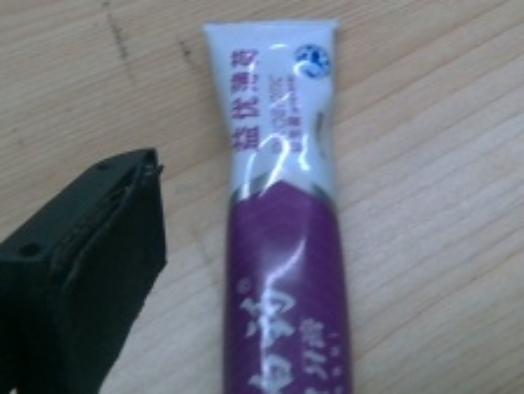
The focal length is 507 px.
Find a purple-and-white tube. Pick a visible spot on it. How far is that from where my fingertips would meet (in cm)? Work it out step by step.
Where the fingertips would meet: pixel (355, 178), depth ≈ 11.4 cm
Purple-and-white tube: pixel (285, 250), depth ≈ 12.7 cm
Forward = object depth - fingertip depth = 12.7 - 11.4 = 1.3 cm
Right of the fingertips ≈ -1.6 cm
Down from the fingertips ≈ 1.9 cm
Total distance = sqrt(forward^2 + right^2 + down^2) = sqrt(1.3^2 + (-1.6)^2 + 1.9^2) = 2.8 cm
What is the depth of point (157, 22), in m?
0.190
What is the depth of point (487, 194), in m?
0.155
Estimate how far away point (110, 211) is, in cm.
7.8
